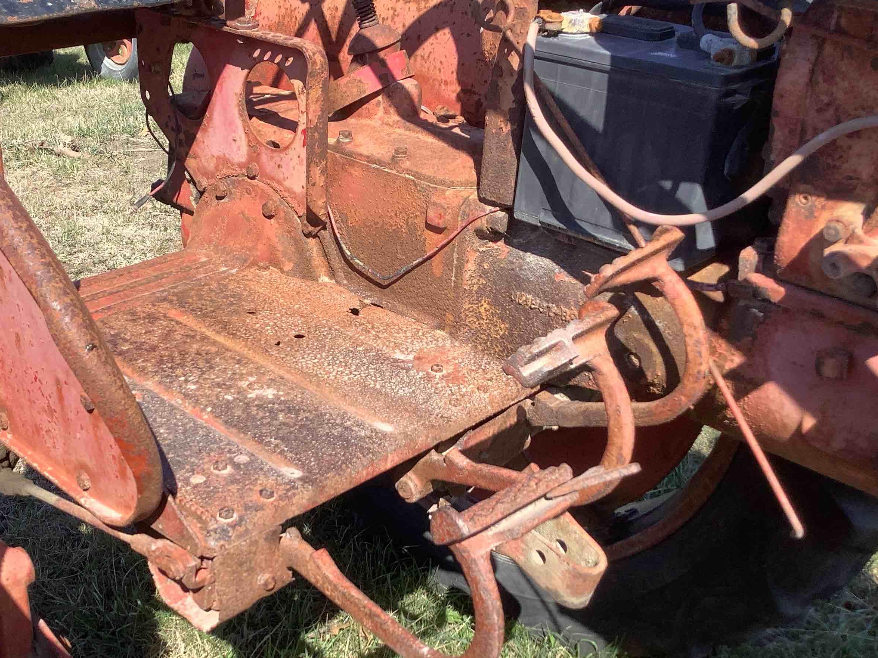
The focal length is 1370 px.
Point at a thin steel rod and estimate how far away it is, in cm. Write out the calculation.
Pixel: (757, 452)
Opposite edges: (710, 361), (802, 537)
Apparent size = √((802 − 710)² + (537 − 361)²) = 199 px
Physical size ≈ 19.4 cm
Distance from the camera = focal length × physical size ÷ apparent size = 1370 × 19.4 ÷ 199 = 133.6 cm
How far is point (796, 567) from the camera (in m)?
1.651
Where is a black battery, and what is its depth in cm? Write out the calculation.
Pixel: (648, 133)
Opposite edges: (525, 133), (766, 131)
Apparent size = √((766 − 525)² + (133 − 131)²) = 241 px
Physical size ≈ 24.1 cm
Distance from the camera = focal length × physical size ÷ apparent size = 1370 × 24.1 ÷ 241 = 137.0 cm
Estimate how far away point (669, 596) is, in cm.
180.6
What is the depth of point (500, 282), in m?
1.574
